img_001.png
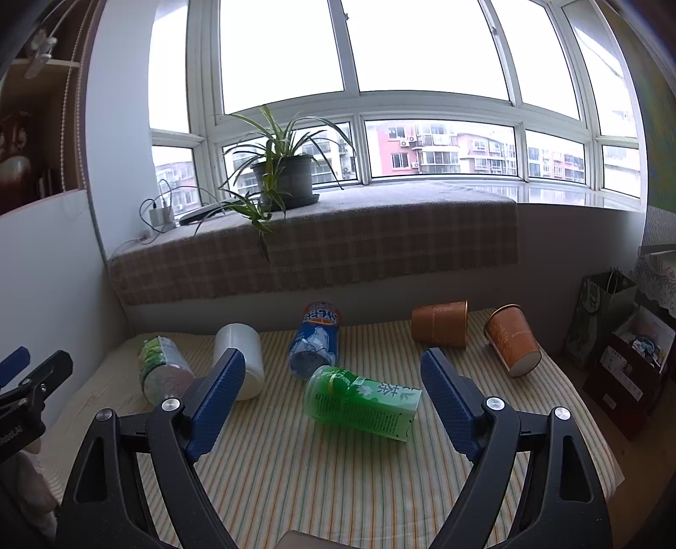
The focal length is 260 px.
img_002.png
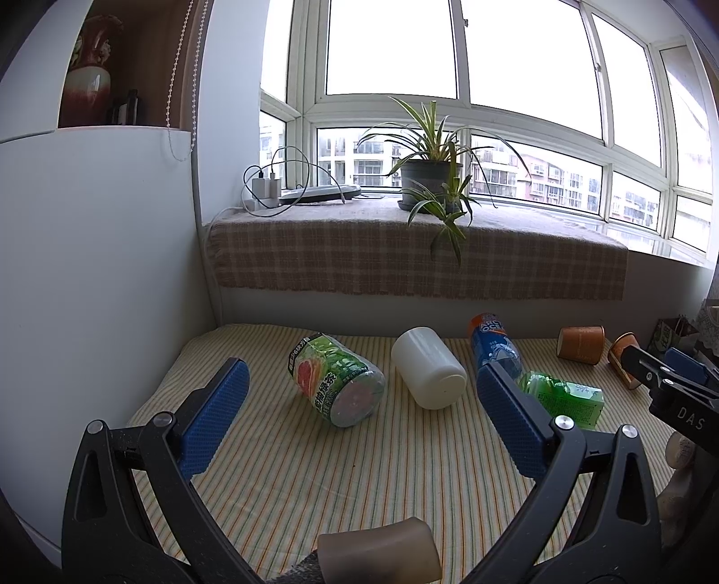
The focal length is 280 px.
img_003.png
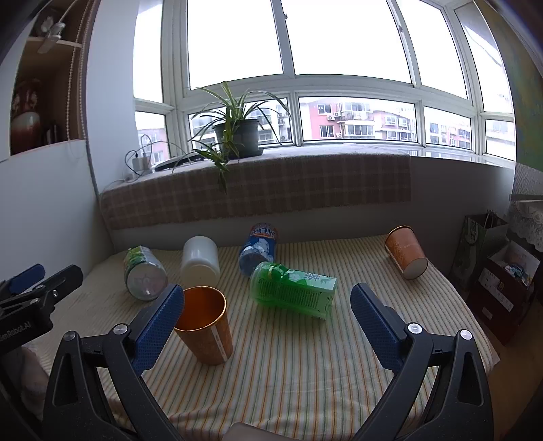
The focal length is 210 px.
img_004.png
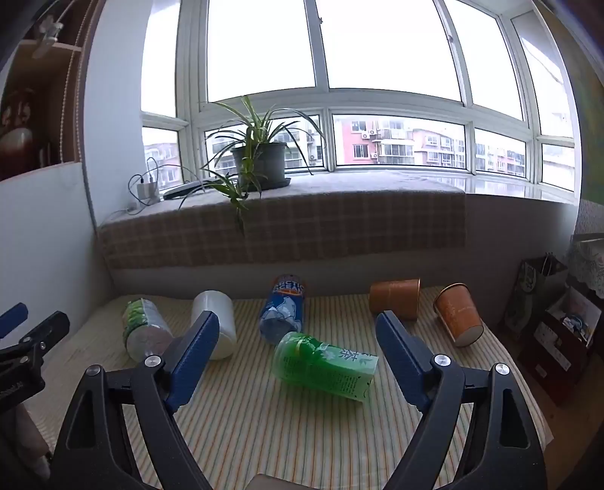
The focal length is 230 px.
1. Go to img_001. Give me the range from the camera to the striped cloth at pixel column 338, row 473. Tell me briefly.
Estimated at 0.201 m.
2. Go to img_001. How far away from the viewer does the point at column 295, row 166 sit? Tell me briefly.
Estimated at 0.497 m.
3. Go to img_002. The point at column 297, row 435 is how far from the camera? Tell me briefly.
Roughly 0.269 m.
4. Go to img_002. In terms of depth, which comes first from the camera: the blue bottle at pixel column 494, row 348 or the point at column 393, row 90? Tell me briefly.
The blue bottle at pixel column 494, row 348 is nearer.
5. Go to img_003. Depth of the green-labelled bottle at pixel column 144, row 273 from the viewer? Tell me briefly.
The depth is 0.303 m.
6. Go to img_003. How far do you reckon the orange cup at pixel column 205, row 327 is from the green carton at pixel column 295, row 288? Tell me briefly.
approx 0.126 m
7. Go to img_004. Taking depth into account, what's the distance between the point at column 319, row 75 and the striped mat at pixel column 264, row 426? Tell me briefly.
About 1.268 m apart.
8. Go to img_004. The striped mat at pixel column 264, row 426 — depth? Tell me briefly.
About 0.200 m.
